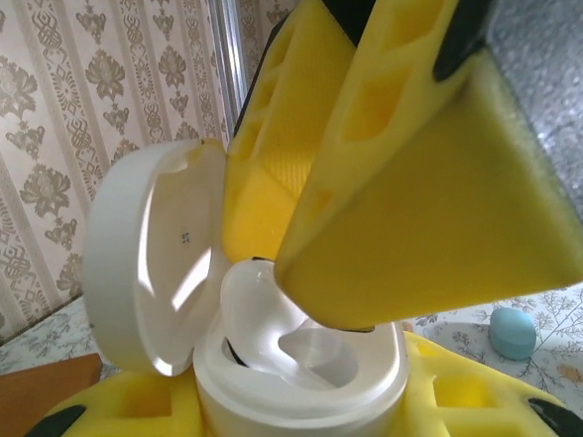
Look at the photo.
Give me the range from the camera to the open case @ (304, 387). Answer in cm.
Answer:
Around 6.2 centimetres.
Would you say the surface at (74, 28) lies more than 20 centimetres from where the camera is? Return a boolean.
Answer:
true
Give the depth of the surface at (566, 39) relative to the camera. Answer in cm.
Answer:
The surface at (566, 39) sits about 4.0 centimetres away.
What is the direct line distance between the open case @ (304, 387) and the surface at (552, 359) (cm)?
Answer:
The distance is about 42.7 centimetres.
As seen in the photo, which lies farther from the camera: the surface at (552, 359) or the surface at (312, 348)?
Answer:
Farther: the surface at (552, 359)
